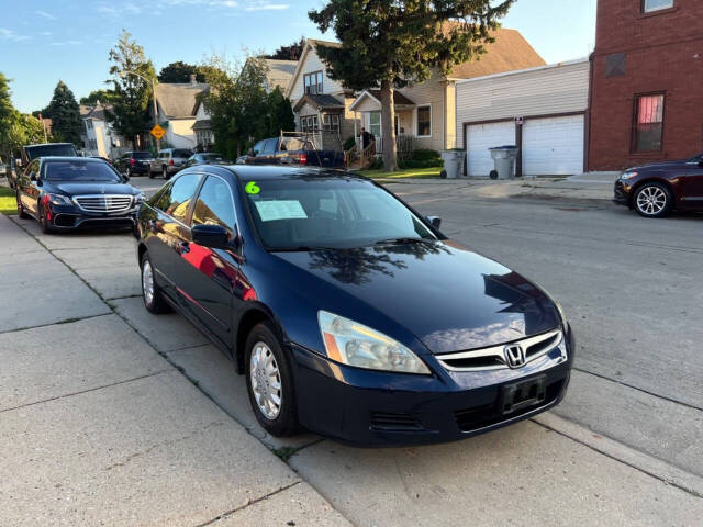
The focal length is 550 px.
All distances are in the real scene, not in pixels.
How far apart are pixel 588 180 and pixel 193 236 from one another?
16926 mm

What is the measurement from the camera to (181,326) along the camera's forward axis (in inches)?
204

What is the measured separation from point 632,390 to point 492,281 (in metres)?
1.35

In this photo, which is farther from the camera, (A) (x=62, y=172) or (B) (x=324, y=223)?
(A) (x=62, y=172)

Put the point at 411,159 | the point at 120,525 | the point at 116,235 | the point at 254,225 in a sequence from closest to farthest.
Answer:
1. the point at 120,525
2. the point at 254,225
3. the point at 116,235
4. the point at 411,159

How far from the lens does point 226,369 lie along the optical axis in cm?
420

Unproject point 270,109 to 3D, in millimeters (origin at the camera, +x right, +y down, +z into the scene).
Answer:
(-5103, -9756, 34938)

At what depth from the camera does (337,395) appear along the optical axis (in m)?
2.70

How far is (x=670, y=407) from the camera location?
3.55 meters

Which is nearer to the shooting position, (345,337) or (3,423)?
(345,337)

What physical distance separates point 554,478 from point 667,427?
99 cm

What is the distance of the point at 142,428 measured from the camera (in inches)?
131

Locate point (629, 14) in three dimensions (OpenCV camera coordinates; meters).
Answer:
(8.91, -7.96, 17.69)

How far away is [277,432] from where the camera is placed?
3.14 meters

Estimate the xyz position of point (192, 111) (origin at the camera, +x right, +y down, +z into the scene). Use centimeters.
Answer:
(-1553, -1489, 5409)

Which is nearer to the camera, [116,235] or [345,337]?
[345,337]

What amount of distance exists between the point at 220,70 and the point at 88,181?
2530 cm

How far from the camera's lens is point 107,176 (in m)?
11.5

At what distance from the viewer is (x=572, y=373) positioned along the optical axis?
4.06 m

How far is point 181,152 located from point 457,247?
97.2 feet

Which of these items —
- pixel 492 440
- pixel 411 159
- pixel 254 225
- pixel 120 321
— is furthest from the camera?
pixel 411 159

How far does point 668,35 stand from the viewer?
17031 millimetres

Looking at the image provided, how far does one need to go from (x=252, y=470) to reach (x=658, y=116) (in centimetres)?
1911
